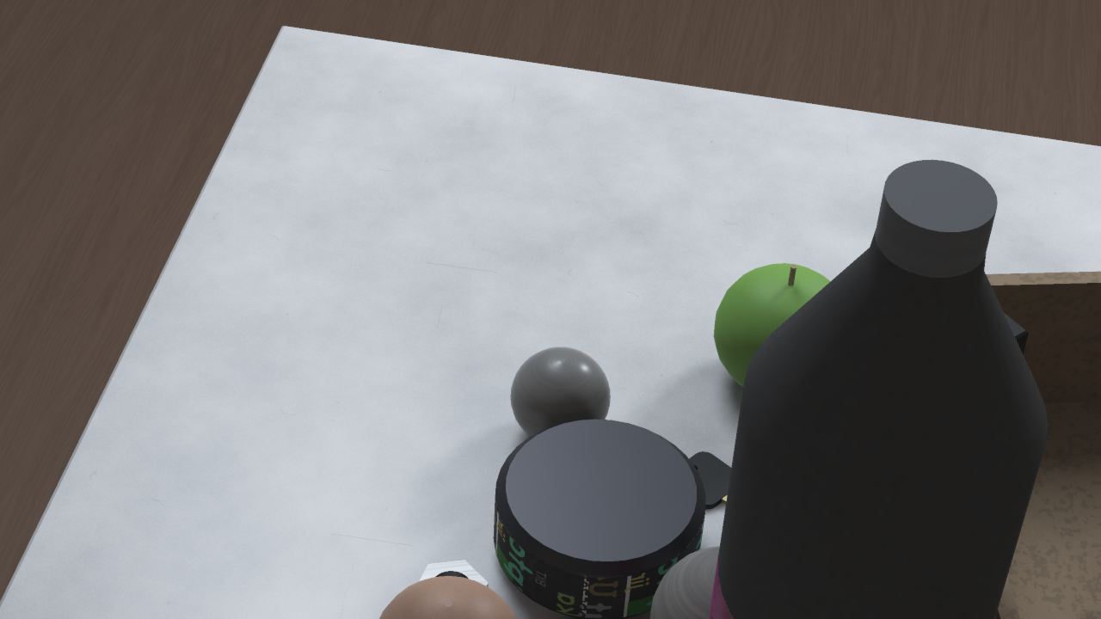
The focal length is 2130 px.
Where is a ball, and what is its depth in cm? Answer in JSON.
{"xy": [558, 389], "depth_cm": 88.9}
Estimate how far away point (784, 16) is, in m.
2.222
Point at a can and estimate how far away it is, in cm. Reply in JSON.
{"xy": [596, 517], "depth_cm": 84.3}
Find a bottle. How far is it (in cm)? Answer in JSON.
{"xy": [887, 429], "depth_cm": 57.9}
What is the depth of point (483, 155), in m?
1.063
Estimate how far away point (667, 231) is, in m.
1.026
